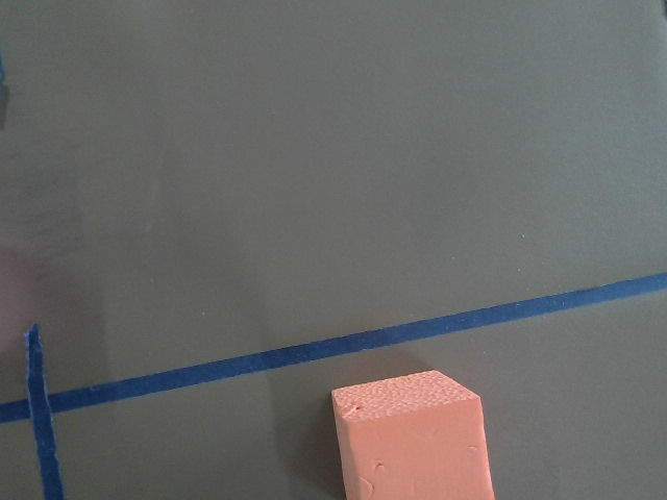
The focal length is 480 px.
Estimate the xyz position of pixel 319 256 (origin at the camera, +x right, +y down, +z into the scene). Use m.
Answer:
(-0.008, 0.002, 0.264)

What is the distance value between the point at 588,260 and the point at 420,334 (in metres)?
0.109

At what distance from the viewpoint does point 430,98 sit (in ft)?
0.911

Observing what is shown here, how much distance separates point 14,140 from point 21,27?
0.061 meters

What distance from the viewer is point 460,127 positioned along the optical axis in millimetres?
278

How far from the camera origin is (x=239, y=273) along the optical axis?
259 mm

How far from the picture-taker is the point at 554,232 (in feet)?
0.920

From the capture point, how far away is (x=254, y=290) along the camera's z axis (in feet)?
0.850

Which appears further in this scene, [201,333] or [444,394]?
[201,333]

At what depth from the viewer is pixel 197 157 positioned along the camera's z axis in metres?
0.260

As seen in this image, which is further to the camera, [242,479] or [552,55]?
[552,55]

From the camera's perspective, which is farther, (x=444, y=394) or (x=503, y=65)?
(x=503, y=65)

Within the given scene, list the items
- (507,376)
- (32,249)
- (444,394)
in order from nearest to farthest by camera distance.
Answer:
(444,394) → (32,249) → (507,376)

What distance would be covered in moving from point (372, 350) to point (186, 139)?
0.152 meters

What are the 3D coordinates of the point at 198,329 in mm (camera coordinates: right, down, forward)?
(-71, 40, 254)

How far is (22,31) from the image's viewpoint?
0.254m

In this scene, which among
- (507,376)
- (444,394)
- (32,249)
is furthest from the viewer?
(507,376)

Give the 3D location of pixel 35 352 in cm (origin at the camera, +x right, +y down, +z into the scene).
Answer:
(-15.1, 5.1, 24.5)

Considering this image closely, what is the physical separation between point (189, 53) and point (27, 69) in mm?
84

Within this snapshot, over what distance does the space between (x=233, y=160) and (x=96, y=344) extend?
0.119 m

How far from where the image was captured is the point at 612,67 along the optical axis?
0.292 metres

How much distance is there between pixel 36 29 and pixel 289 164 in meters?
0.150

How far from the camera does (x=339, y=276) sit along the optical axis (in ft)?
0.868
